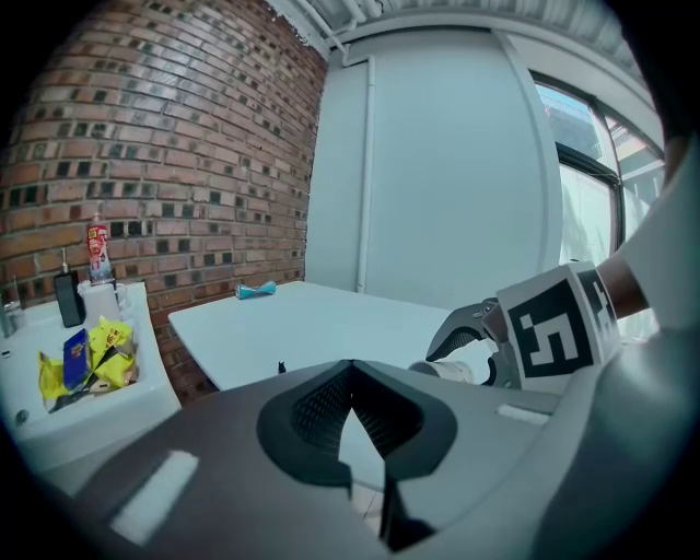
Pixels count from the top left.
estimated depth of the cup at (454, 369): 17.7 centimetres.
straight-line distance the spot at (462, 302) to the spot at (428, 361): 68.2 centimetres.
the spot at (457, 143) distance from the cup at (454, 369): 98.1 centimetres.
camera range to the spot at (333, 374): 8.0 centimetres.
camera range to the spot at (428, 361): 20.2 centimetres.
estimated depth of the spot at (408, 359): 29.6 centimetres.
